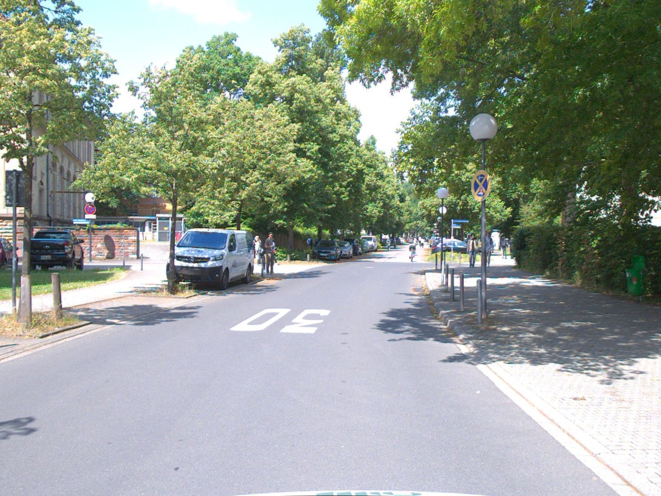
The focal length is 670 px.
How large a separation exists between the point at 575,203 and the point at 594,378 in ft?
98.9

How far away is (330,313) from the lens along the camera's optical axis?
46.6 feet

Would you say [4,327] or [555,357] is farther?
[4,327]

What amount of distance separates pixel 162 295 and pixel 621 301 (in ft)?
38.8

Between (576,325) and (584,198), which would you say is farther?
(584,198)

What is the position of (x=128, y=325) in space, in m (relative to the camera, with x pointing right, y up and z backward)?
(-3.69, -1.34, -12.20)

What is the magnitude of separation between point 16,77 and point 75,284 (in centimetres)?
1004

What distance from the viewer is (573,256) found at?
22.3 metres

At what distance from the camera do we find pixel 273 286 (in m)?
23.2

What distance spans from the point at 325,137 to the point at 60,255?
22.9 metres

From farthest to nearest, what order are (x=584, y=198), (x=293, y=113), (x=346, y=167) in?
(x=346, y=167) > (x=293, y=113) > (x=584, y=198)

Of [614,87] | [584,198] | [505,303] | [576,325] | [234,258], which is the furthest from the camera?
[584,198]

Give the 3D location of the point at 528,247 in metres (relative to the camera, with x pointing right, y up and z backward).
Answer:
(9.87, 0.01, -33.25)

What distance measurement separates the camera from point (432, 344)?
10104 millimetres

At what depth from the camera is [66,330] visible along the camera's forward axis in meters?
11.3

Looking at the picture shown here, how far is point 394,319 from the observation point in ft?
44.4

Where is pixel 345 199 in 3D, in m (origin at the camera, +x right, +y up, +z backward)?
(1.21, 3.62, -52.31)

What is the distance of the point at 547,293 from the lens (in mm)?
18105

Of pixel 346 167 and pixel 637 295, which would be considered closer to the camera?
pixel 637 295

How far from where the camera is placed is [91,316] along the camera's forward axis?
529 inches

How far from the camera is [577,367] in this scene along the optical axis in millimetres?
8095

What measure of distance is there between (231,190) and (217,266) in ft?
18.2

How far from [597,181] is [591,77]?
29.2 feet
